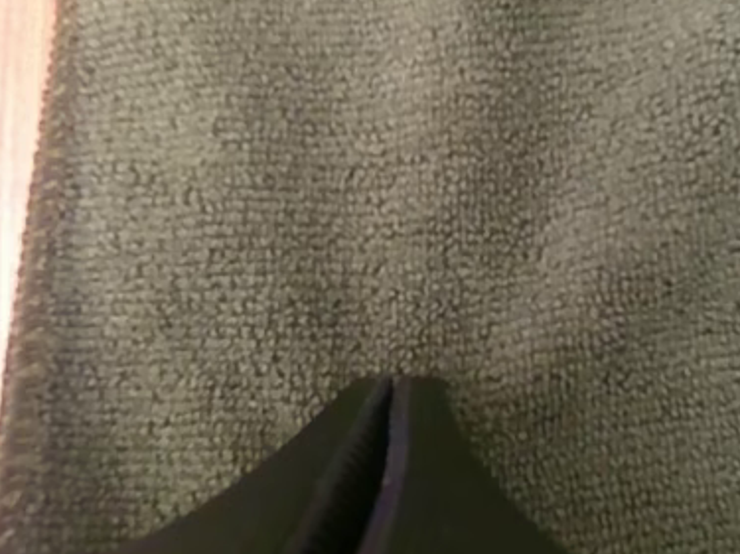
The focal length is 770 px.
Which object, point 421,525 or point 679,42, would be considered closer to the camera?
point 421,525

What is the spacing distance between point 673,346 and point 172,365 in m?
0.09

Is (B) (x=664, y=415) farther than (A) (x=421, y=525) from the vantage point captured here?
Yes

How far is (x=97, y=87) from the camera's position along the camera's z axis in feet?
0.49

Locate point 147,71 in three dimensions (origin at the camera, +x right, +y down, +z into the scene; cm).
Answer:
(-4.2, -3.9, 15.0)

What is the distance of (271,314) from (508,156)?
50 millimetres

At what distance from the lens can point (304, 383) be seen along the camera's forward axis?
5.38 inches

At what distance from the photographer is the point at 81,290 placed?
14.5 cm

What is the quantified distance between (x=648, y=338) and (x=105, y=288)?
9.6 cm

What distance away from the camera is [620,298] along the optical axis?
0.417 feet

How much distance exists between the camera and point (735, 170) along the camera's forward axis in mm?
124

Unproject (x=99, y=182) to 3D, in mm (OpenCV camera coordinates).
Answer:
(-49, -18, 148)

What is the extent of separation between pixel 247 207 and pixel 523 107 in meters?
0.05

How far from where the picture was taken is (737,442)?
120 millimetres

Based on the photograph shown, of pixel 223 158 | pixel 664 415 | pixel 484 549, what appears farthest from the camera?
pixel 223 158

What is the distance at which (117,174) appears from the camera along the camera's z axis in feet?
0.48

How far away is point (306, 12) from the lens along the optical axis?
0.483 feet
